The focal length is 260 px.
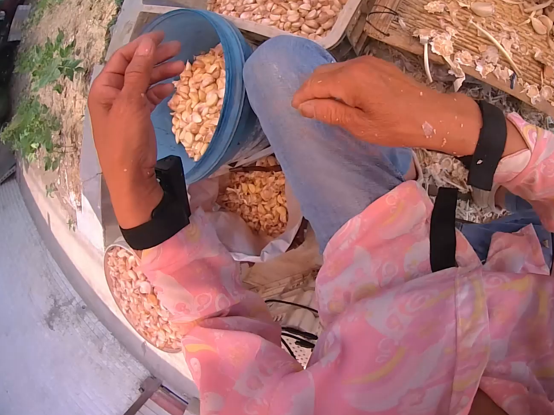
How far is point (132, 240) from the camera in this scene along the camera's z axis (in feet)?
0.669

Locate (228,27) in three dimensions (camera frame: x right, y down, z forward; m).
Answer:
(-0.087, -0.264, 0.322)

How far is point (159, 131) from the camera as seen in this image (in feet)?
1.831

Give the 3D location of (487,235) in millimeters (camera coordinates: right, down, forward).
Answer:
(268, 40, 258)

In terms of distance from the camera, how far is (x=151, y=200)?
20.1 centimetres

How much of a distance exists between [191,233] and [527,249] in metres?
0.368

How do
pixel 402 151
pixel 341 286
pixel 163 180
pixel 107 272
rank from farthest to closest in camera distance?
pixel 107 272 → pixel 402 151 → pixel 341 286 → pixel 163 180

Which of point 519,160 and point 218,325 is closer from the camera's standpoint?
point 519,160

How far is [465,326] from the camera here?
0.141m

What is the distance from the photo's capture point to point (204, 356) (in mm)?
238

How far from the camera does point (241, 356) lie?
0.218m

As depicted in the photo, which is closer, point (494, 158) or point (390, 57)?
point (494, 158)

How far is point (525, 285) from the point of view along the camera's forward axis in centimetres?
14.5

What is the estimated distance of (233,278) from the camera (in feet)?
1.009

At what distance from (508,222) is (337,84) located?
1.029 ft

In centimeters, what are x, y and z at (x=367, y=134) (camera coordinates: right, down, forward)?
(6.5, -5.3, 17.8)

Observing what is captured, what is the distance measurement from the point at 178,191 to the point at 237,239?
39.8cm

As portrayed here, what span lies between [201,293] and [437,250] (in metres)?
0.258

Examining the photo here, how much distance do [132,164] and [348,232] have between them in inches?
10.23

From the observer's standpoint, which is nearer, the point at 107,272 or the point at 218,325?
the point at 218,325

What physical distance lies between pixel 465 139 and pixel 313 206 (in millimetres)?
225

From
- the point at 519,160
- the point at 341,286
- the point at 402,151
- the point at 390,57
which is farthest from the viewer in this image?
the point at 390,57

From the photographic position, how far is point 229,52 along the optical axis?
0.312 metres
